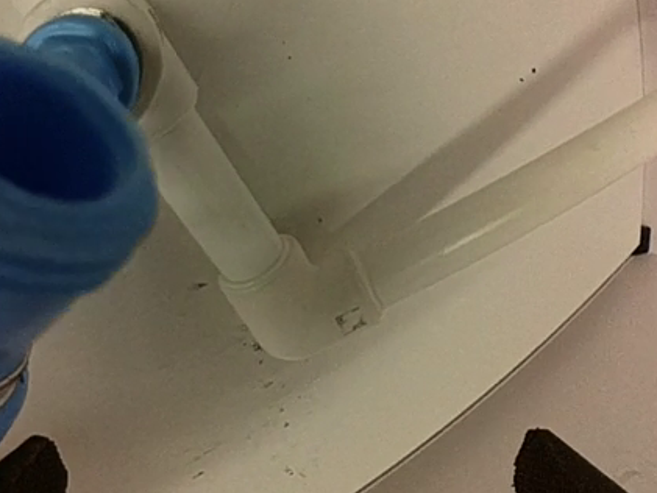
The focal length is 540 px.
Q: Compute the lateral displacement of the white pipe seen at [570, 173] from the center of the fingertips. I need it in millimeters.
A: 112 mm right
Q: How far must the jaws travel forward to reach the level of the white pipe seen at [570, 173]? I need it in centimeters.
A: 12.0 cm
